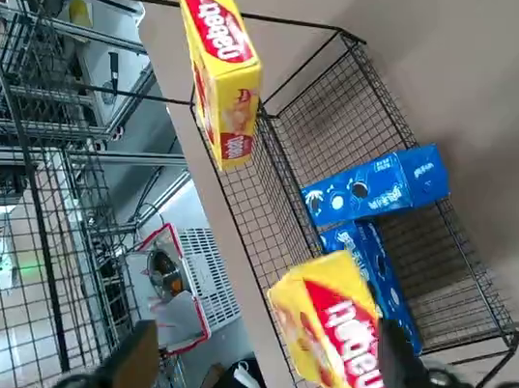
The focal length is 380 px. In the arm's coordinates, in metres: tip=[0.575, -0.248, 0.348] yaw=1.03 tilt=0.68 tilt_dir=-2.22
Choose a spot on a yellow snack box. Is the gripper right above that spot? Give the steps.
Yellow snack box: pixel (226, 67)
Where the gripper would land: (356, 280)
Gap right in the image ≈ -0.099 m
Gap up in the image ≈ 0.135 m
Image right, in the arm's axes = (cos(yaw), sin(yaw)) = (cos(1.03), sin(1.03)) = (0.515, 0.857)
Image up, in the arm's axes = (-sin(yaw), cos(yaw)) = (-0.857, 0.515)
Move = gap right × image right + gap up × image up = -0.099 × (0.515, 0.857) + 0.135 × (-0.857, 0.515) = (-0.167, -0.015) m
New position = tip + move = (0.575, -0.248) + (-0.167, -0.015) = (0.408, -0.263) m
Length of the move = √((-0.167)² + (-0.015)²) = 0.168 m
Lined up (within 0.02 m)? 0.168 ≥ 0.02, so no
